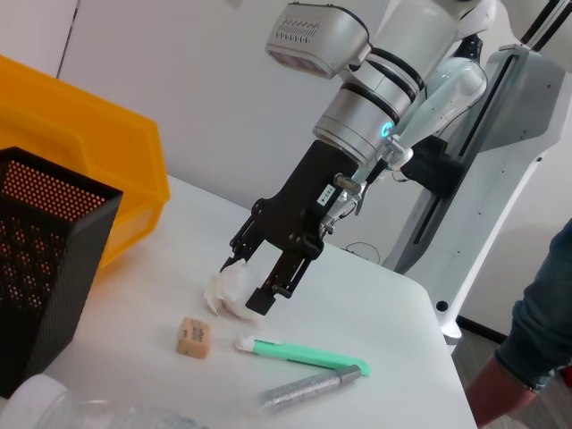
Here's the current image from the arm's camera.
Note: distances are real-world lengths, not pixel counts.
* **Euclidean pixel (119, 342)–pixel (132, 40):** 0.520 m.
* **foreground pick, pixel (518, 284) vs pixel (157, 288):** Pixel (157, 288).
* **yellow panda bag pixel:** Not found.
